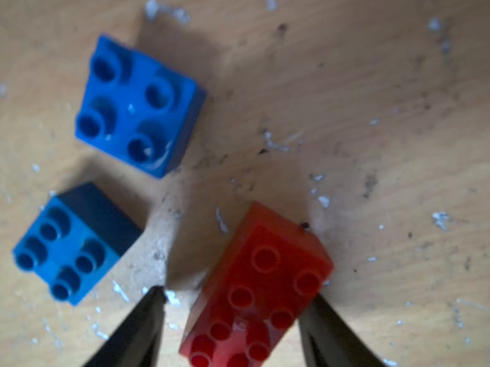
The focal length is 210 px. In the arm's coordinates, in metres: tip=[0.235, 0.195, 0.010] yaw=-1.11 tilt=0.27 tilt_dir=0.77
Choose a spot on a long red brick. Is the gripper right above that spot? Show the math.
Long red brick: at (257, 283)
Going straight down, the gripper lands at: (225, 297)
Error right in the image ≈ 0.013 m
Error up in the image ≈ 0.022 m
Image right, in the arm's axes = (cos(yaw), sin(yaw)) = (cos(-1.11), sin(-1.11)) = (0.445, -0.896)
Image up, in the arm's axes = (-sin(yaw), cos(yaw)) = (0.896, 0.445)
Move = error right × image right + error up × image up = 0.013 × (0.445, -0.896) + 0.022 × (0.896, 0.445) = (0.025, -0.002) m
Target = tip + move = (0.235, 0.195) + (0.025, -0.002) = (0.260, 0.193) m
Distance to move = √(0.025² + (-0.002)²) = 0.025 m
Lined up (within 0.02 m)? 0.025 ≥ 0.02, so no
